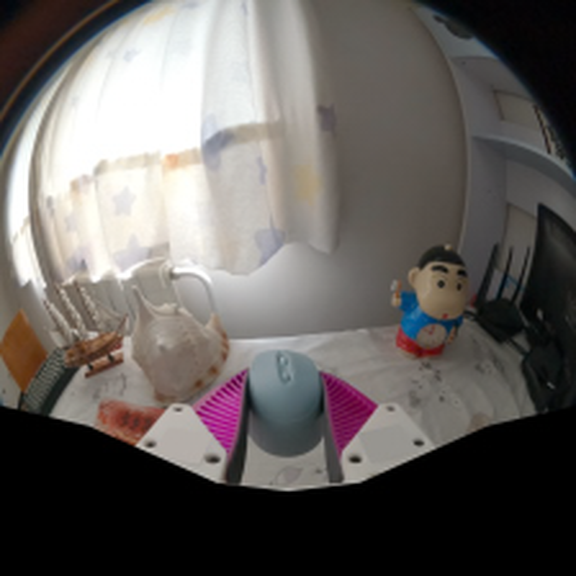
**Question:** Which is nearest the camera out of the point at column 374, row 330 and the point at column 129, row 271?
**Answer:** The point at column 374, row 330

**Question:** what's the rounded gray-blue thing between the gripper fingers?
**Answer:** It's a computer mouse.

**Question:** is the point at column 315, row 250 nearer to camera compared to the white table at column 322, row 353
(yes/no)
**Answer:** No

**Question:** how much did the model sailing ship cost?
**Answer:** Can't tell from a photo.

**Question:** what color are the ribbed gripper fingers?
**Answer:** They're bright magenta.

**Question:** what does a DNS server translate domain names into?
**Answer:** IP addresses.

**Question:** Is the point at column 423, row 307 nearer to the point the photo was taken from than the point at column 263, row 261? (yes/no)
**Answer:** Yes

